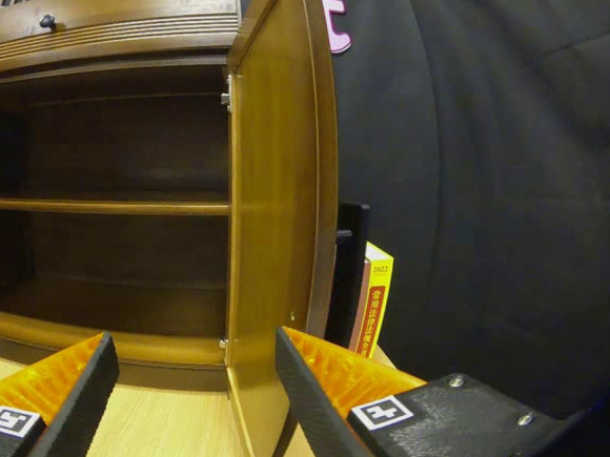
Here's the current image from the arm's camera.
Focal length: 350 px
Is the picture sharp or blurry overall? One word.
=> Sharp
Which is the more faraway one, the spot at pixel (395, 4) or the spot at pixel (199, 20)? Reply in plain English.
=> The spot at pixel (395, 4) lies farther out.
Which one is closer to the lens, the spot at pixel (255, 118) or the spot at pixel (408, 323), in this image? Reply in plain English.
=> The spot at pixel (255, 118) is closer to the camera.
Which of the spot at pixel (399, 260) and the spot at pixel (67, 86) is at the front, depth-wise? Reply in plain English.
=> The spot at pixel (67, 86), by the look of it.
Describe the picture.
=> A gripper with orange-lined fingers faces an empty wooden cabinet with its door open, with books standing beside it in front of a dark cloth backdrop.
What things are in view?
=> Wooden cabinet, books, dark curtain, gripper fingers
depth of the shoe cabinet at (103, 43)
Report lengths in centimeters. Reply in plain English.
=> Looks like 34.8 cm.
